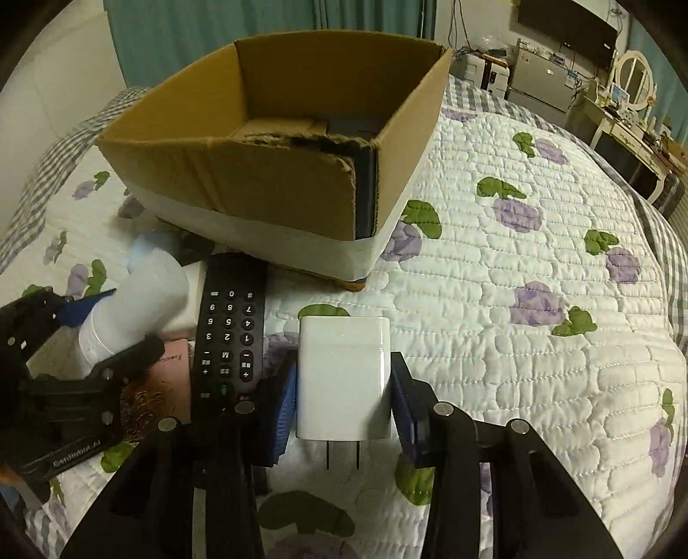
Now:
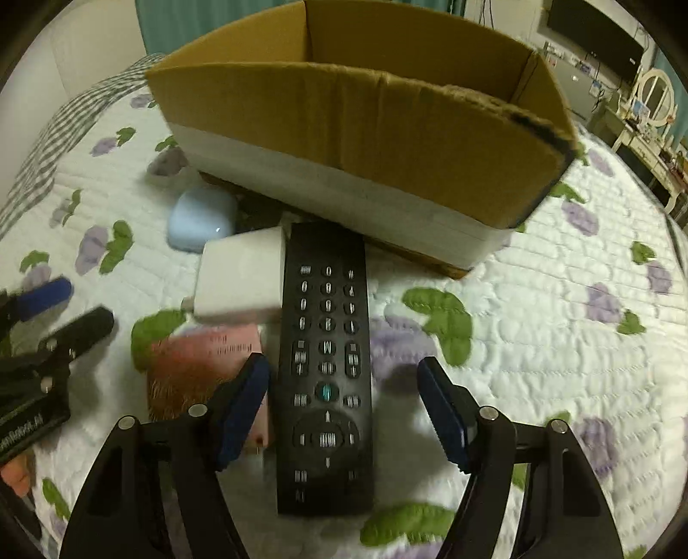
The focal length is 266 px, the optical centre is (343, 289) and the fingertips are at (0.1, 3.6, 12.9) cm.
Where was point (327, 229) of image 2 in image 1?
[235, 259]
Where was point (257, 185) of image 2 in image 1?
[184, 225]
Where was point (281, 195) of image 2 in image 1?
[199, 232]
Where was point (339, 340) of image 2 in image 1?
[235, 350]
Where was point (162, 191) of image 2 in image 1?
[127, 233]
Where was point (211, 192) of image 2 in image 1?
[161, 233]
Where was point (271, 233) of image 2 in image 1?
[195, 265]
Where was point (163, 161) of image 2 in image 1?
[128, 205]
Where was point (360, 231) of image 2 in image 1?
[258, 257]
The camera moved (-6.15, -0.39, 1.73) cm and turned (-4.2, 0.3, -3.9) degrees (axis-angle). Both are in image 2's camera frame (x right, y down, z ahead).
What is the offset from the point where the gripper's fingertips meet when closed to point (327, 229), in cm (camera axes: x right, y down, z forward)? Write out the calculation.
Same point in image 1: (235, 259)
Lens distortion: too large to triangulate
Depth by eye: about 14.3 cm
Right of the camera = (x - centre x) * depth / focal length = (327 - 343) * 14.3 / 266 = -0.9 cm
Down from the camera = (y - centre y) * depth / focal length = (229 - 289) * 14.3 / 266 = -3.2 cm
From the fingertips = (right, down, depth) - fingertips = (-0.9, -3.2, 14.3) - (0.1, 3.6, 12.9) = (-1.0, -6.8, 1.4) cm
Between the fingers? no
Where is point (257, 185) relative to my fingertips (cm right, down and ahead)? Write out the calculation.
Same point in image 1: (184, 225)
Lens distortion: too large to triangulate
Depth by eye: about 14.1 cm
Right of the camera: about -5.0 cm
Down from the camera: about -6.1 cm
From the fingertips = (right, down, depth) - fingertips = (-5.0, -6.1, 14.1) - (0.1, 3.6, 12.9) = (-5.1, -9.7, 1.2) cm
Between the fingers? no
